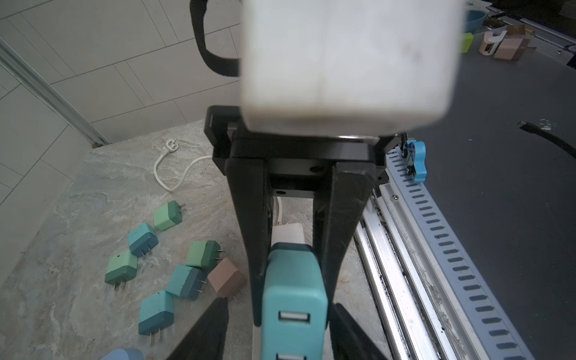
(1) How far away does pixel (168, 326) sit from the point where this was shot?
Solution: 30.6 centimetres
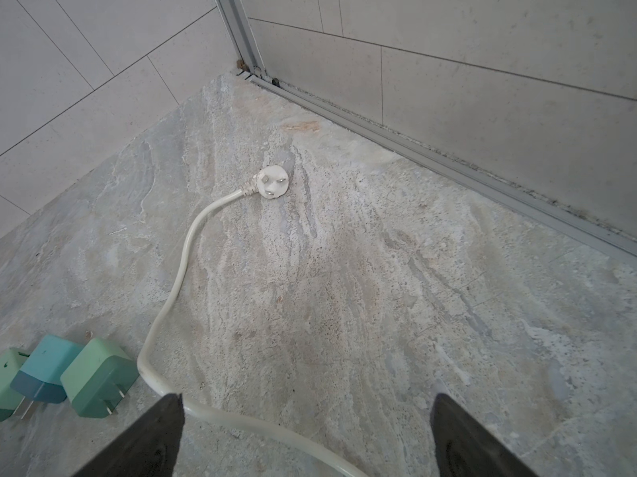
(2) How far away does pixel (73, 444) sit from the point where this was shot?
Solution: 19.2 centimetres
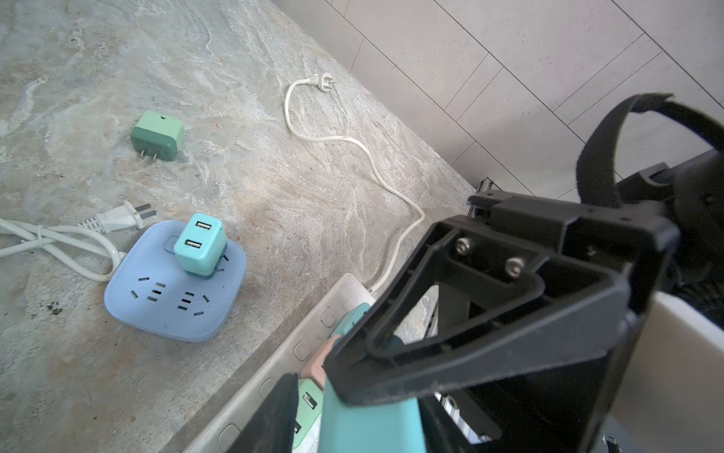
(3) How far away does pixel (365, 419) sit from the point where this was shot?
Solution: 6.5 centimetres
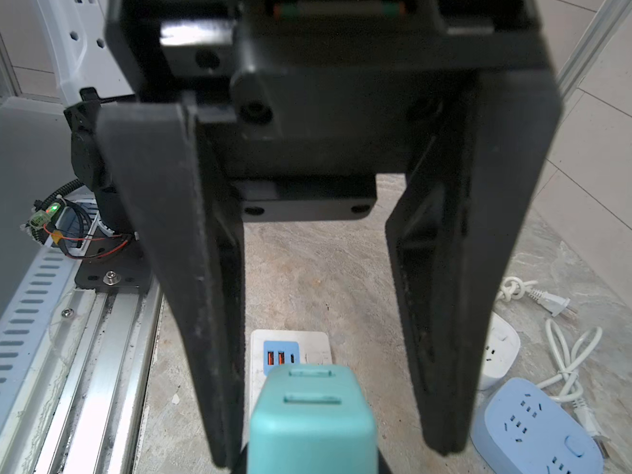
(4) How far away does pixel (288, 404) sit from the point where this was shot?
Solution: 6.3 centimetres
